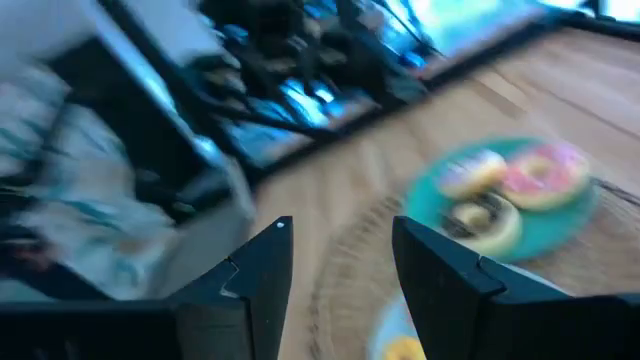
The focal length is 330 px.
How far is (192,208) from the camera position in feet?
2.918

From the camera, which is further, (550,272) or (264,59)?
(264,59)

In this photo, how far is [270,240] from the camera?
8.5 cm

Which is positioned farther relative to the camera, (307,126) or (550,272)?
(307,126)

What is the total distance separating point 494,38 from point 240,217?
0.676 meters

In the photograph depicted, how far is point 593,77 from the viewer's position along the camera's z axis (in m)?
0.481

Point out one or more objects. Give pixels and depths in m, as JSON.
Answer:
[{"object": "green plate", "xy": [574, 208], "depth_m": 0.325}]

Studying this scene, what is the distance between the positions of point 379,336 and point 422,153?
1.066 feet

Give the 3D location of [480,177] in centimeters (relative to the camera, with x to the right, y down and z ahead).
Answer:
(18.8, 0.0, 37.6)

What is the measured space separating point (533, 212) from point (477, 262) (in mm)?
335

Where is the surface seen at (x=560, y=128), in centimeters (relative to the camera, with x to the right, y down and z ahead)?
(33.2, -6.7, 44.1)

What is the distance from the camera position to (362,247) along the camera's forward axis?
467mm

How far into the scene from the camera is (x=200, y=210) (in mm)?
891

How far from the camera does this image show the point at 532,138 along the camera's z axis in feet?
1.489

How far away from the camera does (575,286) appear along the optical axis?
290 millimetres

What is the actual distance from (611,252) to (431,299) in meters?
0.324

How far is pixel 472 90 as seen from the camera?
62.5 centimetres

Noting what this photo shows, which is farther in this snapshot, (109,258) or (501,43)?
(109,258)
